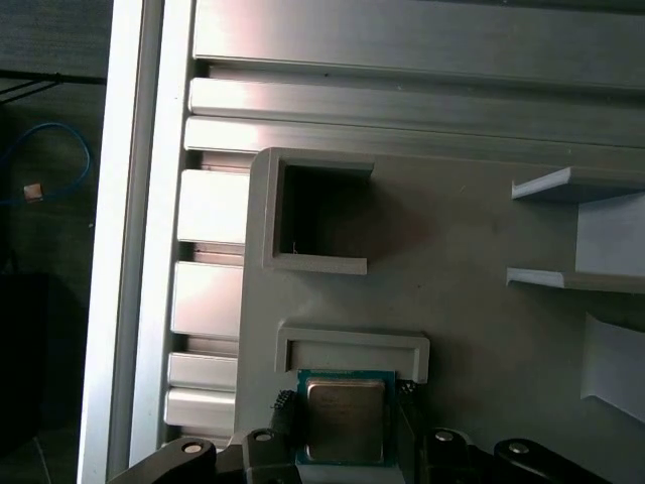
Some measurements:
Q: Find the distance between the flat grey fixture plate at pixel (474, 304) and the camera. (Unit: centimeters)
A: In this image, the depth of the flat grey fixture plate at pixel (474, 304) is roughly 16.2 cm.
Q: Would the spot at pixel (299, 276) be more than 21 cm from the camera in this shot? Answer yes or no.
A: No
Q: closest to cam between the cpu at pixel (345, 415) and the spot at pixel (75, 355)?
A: The cpu at pixel (345, 415) and the spot at pixel (75, 355) differ in depth, and the closer of them is the cpu at pixel (345, 415).
